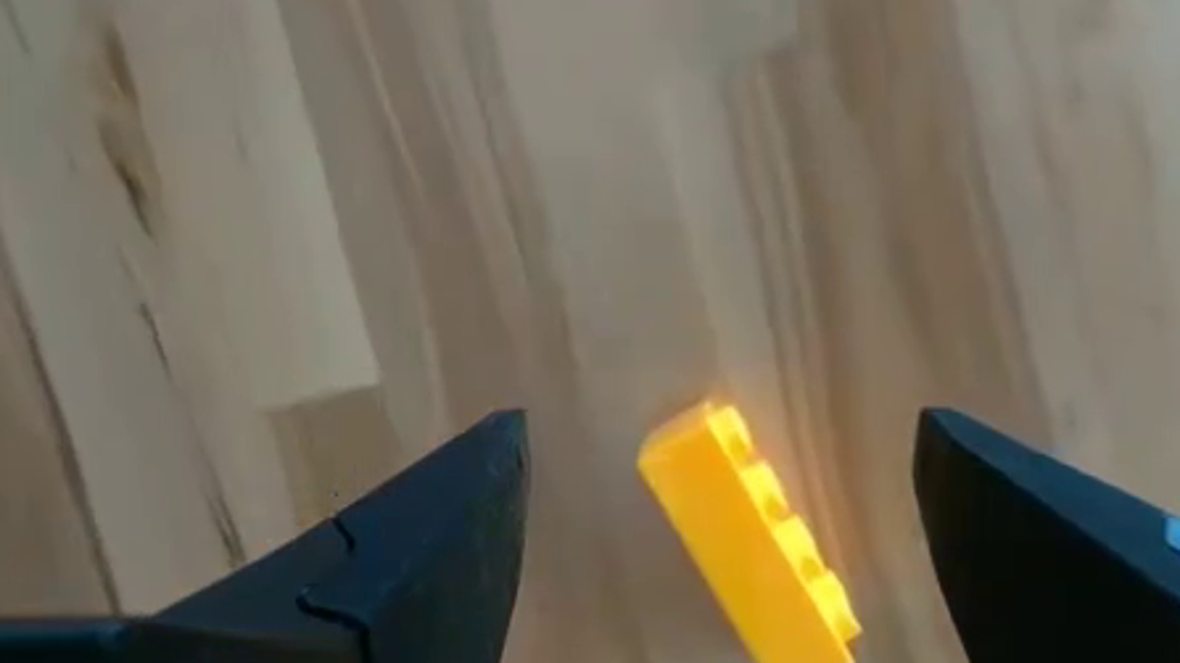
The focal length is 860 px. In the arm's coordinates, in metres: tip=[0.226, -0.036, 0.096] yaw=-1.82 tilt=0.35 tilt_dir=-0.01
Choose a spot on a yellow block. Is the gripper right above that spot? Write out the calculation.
Yellow block: pixel (751, 553)
Spot straight below the gripper: (725, 363)
Gap right in the image: about 0.005 m
Gap up in the image: about -0.038 m
Image right, in the arm's axes = (cos(yaw), sin(yaw)) = (cos(-1.82), sin(-1.82)) = (-0.247, -0.969)
Image up, in the arm's axes = (-sin(yaw), cos(yaw)) = (0.969, -0.247)
Move = gap right * image right + gap up * image up = 0.005 * (-0.247, -0.969) + (-0.038) * (0.969, -0.247) = (-0.038, 0.005) m
New position = tip + move = (0.226, -0.036) + (-0.038, 0.005) = (0.188, -0.031) m
Distance to move = sqrt((-0.038)^2 + 0.005^2) = 0.038 m
Lined up (within 0.02 m)? 0.038 >= 0.02, so no
